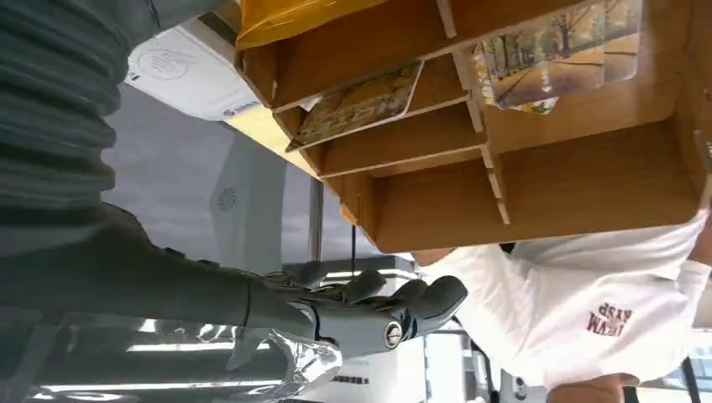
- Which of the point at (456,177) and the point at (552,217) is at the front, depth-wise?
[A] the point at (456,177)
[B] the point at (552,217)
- B
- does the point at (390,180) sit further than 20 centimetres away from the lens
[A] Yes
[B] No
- A
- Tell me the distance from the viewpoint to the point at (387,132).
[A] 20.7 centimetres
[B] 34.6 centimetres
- A
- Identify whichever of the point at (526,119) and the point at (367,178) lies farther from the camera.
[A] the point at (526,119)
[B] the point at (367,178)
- B
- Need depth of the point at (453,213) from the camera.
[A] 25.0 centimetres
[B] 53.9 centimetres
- A
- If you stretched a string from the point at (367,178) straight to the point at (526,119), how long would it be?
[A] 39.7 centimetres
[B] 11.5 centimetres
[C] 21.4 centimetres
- B
